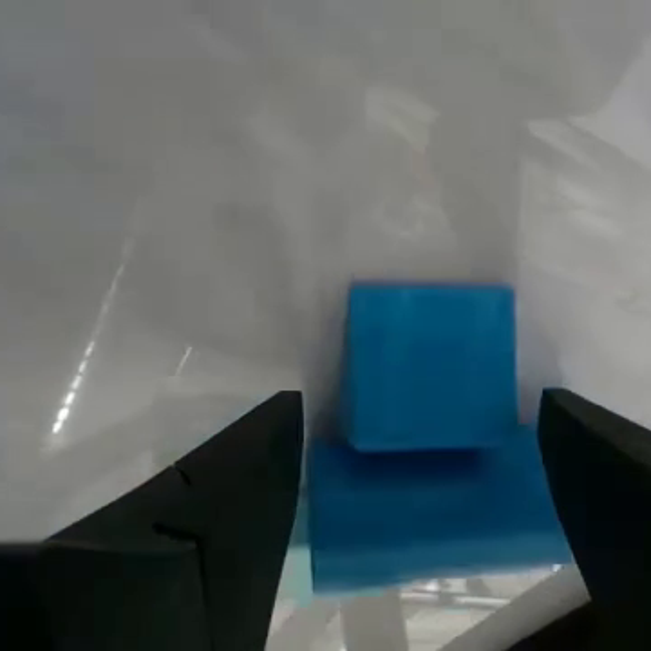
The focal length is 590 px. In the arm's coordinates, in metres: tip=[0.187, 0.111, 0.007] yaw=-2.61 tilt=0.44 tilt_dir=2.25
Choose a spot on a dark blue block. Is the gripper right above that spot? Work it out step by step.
Dark blue block: pixel (429, 364)
Where the gripper would land: (435, 424)
Offset right in the image: about -0.001 m
Offset up in the image: about 0.008 m
Image right, in the arm's axes = (cos(yaw), sin(yaw)) = (cos(-2.61), sin(-2.61)) = (-0.862, -0.507)
Image up, in the arm's axes = (-sin(yaw), cos(yaw)) = (0.507, -0.862)
Move = offset right * image right + offset up * image up = -0.001 * (-0.862, -0.507) + 0.008 * (0.507, -0.862) = (0.005, -0.006) m
New position = tip + move = (0.187, 0.111) + (0.005, -0.006) = (0.192, 0.105) m
Distance to move = sqrt(0.005^2 + (-0.006)^2) = 0.008 m
Lined up (within 0.02 m)? 0.008 < 0.02, so yes
